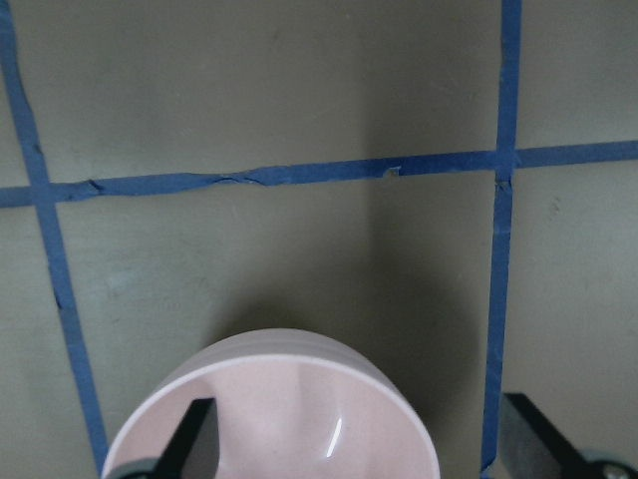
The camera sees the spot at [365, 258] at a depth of 249 mm.
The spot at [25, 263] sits 239 mm from the camera.
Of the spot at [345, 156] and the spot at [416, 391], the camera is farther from the spot at [416, 391].
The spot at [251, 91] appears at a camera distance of 222 mm.
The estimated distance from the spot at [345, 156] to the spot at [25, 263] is 175 mm.
